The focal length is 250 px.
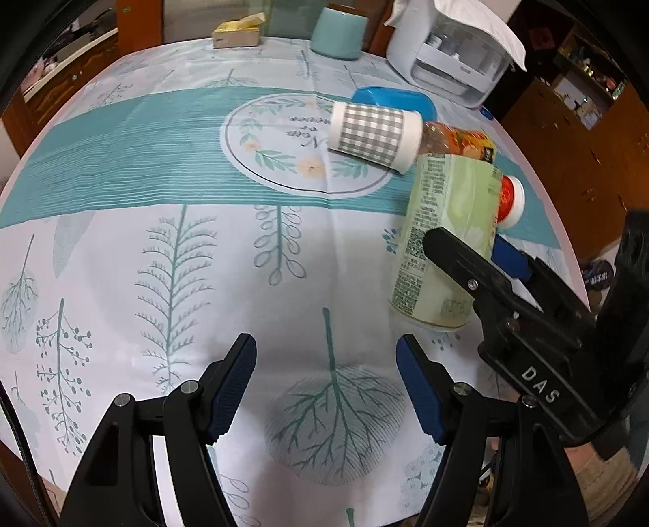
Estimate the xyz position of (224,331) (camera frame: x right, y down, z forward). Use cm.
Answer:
(-6.5, 3.7, 15.2)

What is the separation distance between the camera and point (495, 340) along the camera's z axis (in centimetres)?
7.6

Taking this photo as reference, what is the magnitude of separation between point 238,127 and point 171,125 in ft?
0.284

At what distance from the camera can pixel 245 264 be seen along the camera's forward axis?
17.4 cm

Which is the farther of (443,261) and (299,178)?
(299,178)

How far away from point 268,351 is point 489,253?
15.2 centimetres

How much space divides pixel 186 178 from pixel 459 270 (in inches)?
8.78

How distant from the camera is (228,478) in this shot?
0.113m

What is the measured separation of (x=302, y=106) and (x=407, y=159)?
0.163 metres

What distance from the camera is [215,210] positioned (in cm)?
18.5

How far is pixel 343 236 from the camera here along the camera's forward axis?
0.663 feet

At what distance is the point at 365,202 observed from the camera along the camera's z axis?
0.732 feet

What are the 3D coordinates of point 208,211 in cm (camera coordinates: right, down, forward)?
(-9.2, -5.2, 18.3)

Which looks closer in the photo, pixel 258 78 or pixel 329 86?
pixel 258 78

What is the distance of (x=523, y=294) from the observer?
23.6cm

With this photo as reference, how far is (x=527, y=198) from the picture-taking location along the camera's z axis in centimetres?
35.1

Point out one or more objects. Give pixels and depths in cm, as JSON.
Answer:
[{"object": "green cup", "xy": [464, 202], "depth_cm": 11.6}]

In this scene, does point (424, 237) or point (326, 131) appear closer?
point (424, 237)
